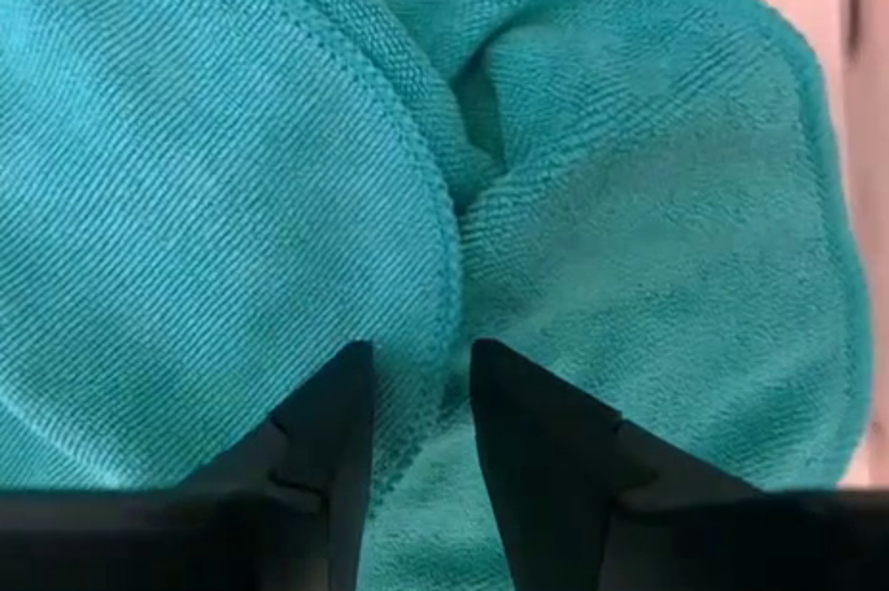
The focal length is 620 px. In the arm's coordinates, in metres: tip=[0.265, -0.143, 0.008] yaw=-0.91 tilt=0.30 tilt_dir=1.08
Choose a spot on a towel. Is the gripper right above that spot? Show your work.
Towel: at (423, 279)
Spot straight below the gripper: (429, 373)
Error right in the picture ≈ 0.000 m
Error up in the picture ≈ 0.018 m
Picture right, in the arm's axes = (cos(yaw), sin(yaw)) = (cos(-0.91), sin(-0.91)) = (0.614, -0.790)
Picture up, in the arm's axes = (-sin(yaw), cos(yaw)) = (0.790, 0.614)
Move = error right × picture right + error up × picture up = 0.000 × (0.614, -0.790) + 0.018 × (0.790, 0.614) = (0.014, 0.011) m
Goal = tip + move = (0.265, -0.143) + (0.014, 0.011) = (0.279, -0.132) m
Distance to move = √(0.014² + 0.011²) = 0.018 m
Lined up (within 0.02 m)? 0.018 < 0.02, so yes
